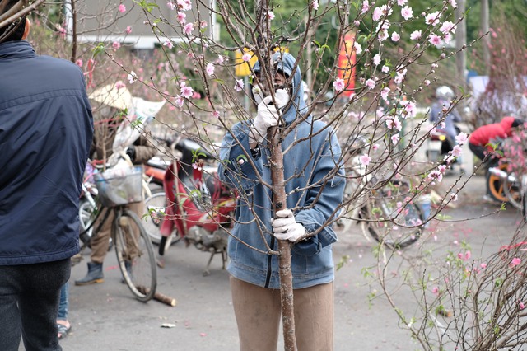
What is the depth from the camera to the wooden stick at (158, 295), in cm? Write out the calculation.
Edges: (136, 287), (175, 304)
Physical span across the view ≈ 35.6 cm
Apparent span = √((175 - 136)² + (304 - 287)²) = 43 px
Focal length ≈ 740 px
Depth = focal length · physical span / apparent span = 740 · 35.6 / 43 = 612.7 cm
